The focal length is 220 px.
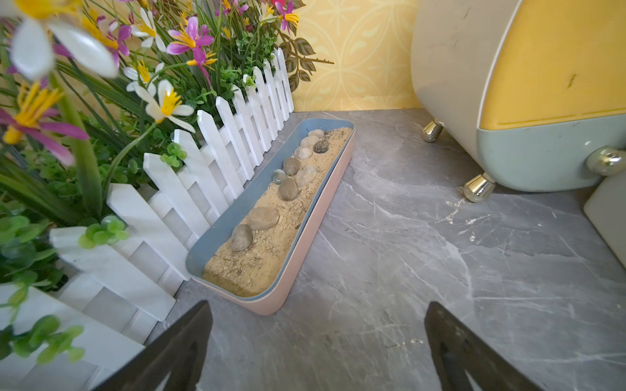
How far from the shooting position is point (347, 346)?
0.555 ft

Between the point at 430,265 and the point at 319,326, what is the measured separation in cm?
11.4

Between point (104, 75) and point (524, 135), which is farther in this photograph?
point (524, 135)

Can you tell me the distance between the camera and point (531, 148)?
18.3cm

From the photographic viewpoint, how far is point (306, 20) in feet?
1.320

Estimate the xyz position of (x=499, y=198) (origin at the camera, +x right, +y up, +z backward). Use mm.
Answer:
(209, -10, -247)

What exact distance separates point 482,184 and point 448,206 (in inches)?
1.51

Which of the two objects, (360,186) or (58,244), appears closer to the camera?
(58,244)

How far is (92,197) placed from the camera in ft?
0.453

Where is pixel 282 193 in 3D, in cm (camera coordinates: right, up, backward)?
(-3.7, -0.4, -24.7)

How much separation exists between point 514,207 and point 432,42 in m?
0.190

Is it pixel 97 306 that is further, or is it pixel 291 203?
pixel 291 203

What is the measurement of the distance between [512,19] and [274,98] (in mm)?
337

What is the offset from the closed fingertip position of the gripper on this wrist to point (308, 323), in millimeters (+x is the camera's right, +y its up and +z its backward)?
(-5, -55, -89)

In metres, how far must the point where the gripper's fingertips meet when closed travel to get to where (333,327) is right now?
0.102

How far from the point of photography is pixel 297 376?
0.160 m

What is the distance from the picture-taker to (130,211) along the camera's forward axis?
0.167 meters

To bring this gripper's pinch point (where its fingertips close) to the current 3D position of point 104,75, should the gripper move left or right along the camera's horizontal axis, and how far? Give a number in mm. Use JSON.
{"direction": "left", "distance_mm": 69}

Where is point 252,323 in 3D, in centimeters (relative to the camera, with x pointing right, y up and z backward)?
(-5.4, -10.9, -19.0)

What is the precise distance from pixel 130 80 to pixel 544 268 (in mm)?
388

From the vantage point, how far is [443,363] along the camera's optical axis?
8.1 cm

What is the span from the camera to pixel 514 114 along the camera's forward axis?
16.5 centimetres

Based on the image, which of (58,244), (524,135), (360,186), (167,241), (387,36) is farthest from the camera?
(387,36)

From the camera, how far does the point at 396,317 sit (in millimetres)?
178

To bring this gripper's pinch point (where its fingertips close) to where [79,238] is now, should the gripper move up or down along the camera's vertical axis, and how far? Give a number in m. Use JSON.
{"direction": "up", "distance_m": 0.022}

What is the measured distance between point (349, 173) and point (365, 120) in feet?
0.510

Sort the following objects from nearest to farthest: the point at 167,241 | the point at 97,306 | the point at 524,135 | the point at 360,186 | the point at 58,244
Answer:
the point at 58,244 < the point at 97,306 < the point at 524,135 < the point at 167,241 < the point at 360,186
